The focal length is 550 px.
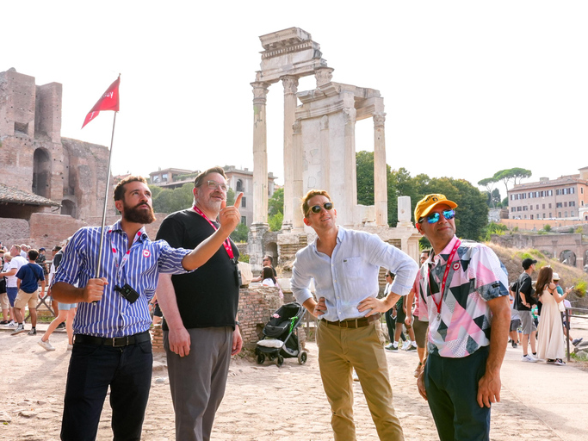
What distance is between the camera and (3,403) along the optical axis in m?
5.59

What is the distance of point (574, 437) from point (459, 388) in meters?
2.53

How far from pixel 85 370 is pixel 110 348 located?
0.53 ft

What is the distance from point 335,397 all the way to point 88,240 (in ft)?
6.06

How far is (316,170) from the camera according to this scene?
18748 millimetres

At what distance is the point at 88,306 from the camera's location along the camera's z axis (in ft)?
9.67

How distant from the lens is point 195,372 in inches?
129

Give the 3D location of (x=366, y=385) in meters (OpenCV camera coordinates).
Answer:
(0.46, 1.05, 3.50)

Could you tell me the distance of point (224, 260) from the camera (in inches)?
140

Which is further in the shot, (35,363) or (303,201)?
(35,363)

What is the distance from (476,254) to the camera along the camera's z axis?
277 centimetres

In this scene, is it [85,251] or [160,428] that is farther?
[160,428]

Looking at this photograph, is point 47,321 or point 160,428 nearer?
point 160,428

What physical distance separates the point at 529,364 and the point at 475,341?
6.84m

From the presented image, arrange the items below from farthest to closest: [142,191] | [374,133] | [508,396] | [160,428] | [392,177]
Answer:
[392,177] → [374,133] → [508,396] → [160,428] → [142,191]

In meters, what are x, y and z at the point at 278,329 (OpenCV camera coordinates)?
(-0.23, 1.65, 8.33)

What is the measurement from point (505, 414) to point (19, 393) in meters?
5.15

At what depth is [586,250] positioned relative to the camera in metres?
67.5

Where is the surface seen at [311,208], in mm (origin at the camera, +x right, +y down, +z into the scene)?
(120, -87, 3826)

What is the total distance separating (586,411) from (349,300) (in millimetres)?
3353

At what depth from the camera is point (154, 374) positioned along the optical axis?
7083 millimetres

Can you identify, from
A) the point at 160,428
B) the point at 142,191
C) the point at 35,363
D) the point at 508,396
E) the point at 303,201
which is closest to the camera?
the point at 142,191

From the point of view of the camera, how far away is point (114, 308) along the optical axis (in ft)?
9.63
